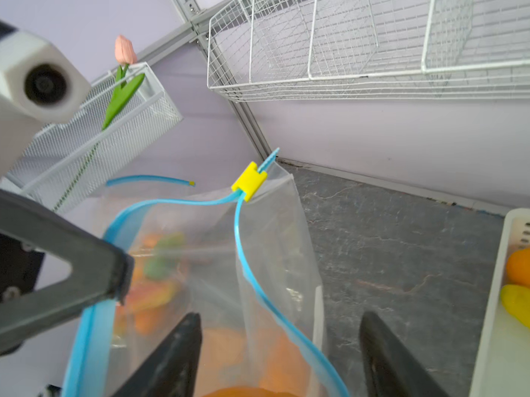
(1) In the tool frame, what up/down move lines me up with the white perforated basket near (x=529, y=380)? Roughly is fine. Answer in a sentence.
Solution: The TCP, moving up or down in the gripper's frame to center on the white perforated basket near (x=529, y=380), needs to go 20 centimeters down.
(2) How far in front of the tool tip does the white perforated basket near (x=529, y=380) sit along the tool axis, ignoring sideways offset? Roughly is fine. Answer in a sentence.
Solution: Along where the gripper points, the separation between its tips and the white perforated basket near (x=529, y=380) is 9 centimeters.
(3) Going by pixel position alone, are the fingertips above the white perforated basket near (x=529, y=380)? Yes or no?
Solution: Yes.
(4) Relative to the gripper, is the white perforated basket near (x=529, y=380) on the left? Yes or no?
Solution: no
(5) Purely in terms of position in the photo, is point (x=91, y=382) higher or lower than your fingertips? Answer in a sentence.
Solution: Point (x=91, y=382) is lower in the photo.
